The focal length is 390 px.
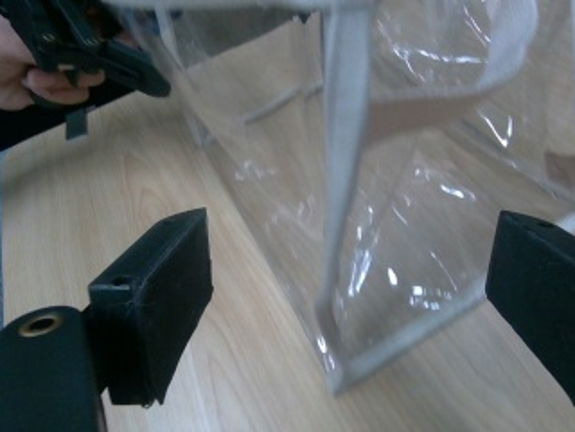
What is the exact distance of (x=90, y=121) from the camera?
0.427 metres

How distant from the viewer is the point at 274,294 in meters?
0.261

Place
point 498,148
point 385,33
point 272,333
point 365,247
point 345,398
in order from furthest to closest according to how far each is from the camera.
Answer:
point 385,33, point 498,148, point 365,247, point 272,333, point 345,398

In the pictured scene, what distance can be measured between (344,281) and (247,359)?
0.078 metres

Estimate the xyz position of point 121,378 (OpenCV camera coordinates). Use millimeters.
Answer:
(-30, 29, 71)

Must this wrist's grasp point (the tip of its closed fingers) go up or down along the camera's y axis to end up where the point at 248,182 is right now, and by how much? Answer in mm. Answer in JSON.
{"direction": "up", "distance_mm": 34}

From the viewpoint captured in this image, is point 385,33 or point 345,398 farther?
point 385,33

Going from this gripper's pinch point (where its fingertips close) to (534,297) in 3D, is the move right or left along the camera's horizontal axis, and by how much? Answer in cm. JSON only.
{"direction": "right", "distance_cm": 3.9}

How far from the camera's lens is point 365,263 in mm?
261

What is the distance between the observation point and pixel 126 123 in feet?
1.350

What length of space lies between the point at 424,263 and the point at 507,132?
142mm

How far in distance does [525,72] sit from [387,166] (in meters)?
0.166

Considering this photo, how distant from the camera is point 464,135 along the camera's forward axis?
311mm

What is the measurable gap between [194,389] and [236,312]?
0.169ft

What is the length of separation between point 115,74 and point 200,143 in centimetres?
12.3

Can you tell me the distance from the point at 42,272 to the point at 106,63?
17.2cm

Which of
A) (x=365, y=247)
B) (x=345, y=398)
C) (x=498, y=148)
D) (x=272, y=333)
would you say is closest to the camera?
(x=345, y=398)

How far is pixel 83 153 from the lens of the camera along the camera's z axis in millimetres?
395

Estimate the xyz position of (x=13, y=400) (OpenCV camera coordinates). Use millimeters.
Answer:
(-34, 23, 50)

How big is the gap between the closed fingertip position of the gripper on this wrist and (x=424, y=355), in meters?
0.144

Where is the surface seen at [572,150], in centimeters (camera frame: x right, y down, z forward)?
(21.6, -5.0, 28.1)

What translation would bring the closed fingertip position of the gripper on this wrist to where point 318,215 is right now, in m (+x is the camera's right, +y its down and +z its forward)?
(0.009, -0.007, 0.181)

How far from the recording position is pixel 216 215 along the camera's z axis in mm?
314

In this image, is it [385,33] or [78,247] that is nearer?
[78,247]

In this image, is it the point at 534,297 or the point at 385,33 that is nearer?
the point at 534,297

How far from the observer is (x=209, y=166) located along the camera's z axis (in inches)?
13.69

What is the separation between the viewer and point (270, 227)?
0.295 metres
